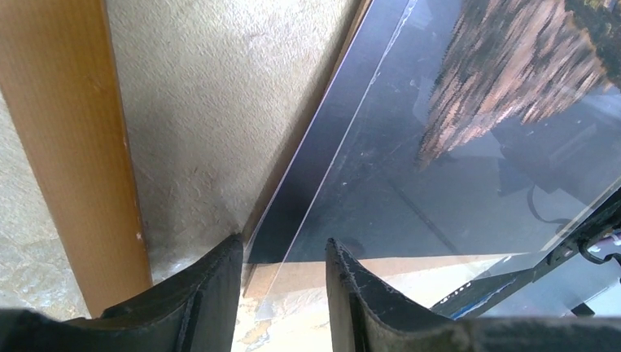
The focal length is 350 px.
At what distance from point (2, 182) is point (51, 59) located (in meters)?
0.050

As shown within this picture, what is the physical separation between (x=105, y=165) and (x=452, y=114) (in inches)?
4.96

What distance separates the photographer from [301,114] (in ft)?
0.390

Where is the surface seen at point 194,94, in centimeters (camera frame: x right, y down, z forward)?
(-3.3, -2.3, 10.0)

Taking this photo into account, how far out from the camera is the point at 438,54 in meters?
0.120

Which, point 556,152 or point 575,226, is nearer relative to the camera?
point 556,152

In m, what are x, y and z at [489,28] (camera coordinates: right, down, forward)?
(0.062, -0.051, 0.122)

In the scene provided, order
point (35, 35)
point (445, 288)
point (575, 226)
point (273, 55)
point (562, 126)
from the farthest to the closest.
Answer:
1. point (575, 226)
2. point (445, 288)
3. point (562, 126)
4. point (273, 55)
5. point (35, 35)

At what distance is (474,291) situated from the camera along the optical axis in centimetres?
34.1

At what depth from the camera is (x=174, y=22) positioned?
0.283ft

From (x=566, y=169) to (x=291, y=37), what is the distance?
22.4cm

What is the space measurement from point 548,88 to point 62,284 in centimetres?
21.8

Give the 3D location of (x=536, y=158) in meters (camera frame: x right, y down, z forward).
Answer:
(0.132, -0.010, 0.205)

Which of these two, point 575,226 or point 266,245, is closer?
point 266,245

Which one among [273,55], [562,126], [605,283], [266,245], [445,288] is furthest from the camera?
[605,283]

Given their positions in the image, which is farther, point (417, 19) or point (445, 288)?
point (445, 288)

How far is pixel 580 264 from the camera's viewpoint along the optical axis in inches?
17.81

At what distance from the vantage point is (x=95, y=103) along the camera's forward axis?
0.241 feet

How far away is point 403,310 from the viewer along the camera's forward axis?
0.074 metres

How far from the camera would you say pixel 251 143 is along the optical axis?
118mm

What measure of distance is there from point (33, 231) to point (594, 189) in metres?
0.362

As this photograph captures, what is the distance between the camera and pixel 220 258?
11.0 centimetres

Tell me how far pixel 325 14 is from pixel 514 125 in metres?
0.120
